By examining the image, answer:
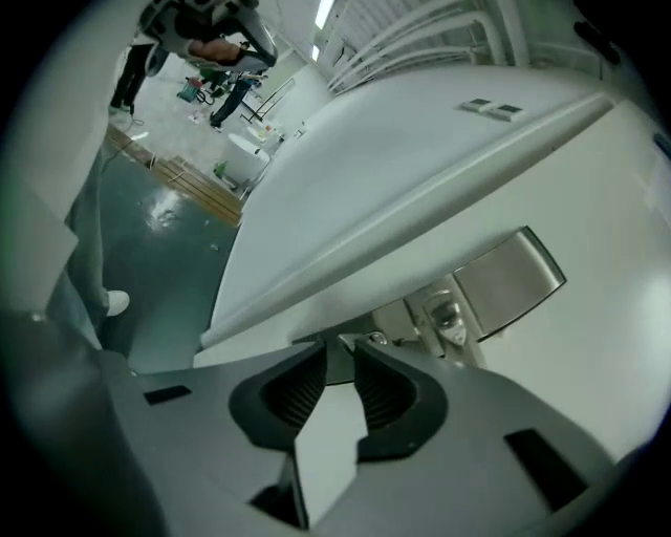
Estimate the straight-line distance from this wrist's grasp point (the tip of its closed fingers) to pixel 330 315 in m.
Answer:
0.123

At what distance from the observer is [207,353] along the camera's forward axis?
494mm

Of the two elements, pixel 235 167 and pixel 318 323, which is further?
pixel 235 167

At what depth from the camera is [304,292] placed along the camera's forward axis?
13.10 inches

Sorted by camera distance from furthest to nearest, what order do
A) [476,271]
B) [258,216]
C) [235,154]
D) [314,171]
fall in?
[235,154], [258,216], [314,171], [476,271]

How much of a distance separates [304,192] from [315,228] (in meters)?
0.313

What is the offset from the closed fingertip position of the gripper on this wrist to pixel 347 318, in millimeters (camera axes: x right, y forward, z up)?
(21, 102, -18)

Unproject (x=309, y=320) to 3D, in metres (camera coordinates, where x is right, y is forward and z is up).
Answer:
(-0.044, 0.248, -0.089)

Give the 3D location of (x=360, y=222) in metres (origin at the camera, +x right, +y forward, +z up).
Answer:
(0.052, 0.349, 0.097)

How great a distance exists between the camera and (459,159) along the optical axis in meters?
0.251

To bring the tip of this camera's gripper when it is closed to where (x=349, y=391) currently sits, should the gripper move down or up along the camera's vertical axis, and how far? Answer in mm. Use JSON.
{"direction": "down", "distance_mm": 99}

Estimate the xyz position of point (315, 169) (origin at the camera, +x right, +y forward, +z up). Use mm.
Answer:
(-116, 759, 508)

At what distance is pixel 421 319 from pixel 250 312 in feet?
1.524

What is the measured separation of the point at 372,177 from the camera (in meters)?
0.406

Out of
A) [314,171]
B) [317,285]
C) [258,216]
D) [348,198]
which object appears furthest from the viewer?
[258,216]

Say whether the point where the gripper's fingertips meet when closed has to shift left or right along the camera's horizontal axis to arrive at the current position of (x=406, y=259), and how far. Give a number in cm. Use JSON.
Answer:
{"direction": "right", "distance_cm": 9.6}

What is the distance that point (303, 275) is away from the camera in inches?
13.93

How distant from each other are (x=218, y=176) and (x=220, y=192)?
0.574m

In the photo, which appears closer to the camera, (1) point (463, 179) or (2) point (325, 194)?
(1) point (463, 179)

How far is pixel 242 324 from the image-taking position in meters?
0.455

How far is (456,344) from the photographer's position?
0.382 feet

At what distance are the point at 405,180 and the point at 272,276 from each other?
466 mm

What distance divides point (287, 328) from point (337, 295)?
0.119 metres

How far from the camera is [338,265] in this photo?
1.000ft

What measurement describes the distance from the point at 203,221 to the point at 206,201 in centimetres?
35.7

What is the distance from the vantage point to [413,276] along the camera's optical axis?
0.179 metres

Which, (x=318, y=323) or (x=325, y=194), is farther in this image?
(x=325, y=194)
